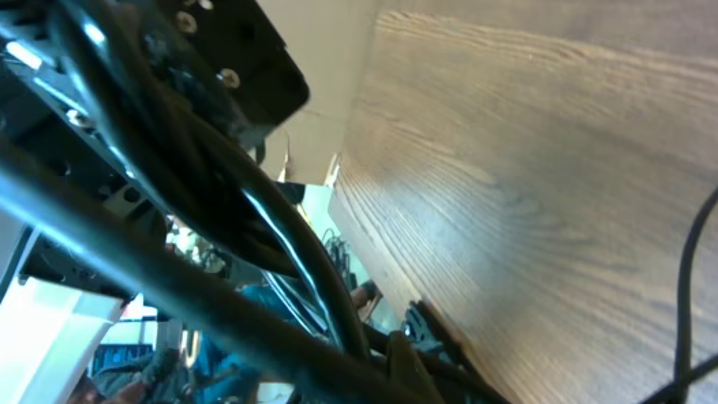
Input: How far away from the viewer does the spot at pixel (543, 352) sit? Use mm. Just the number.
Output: 423
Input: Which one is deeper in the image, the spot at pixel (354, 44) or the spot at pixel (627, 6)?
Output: spot at pixel (354, 44)
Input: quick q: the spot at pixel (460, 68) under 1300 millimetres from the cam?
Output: Yes
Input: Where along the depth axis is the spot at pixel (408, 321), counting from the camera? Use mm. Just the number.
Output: 601
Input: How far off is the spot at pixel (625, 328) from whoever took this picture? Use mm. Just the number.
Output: 351
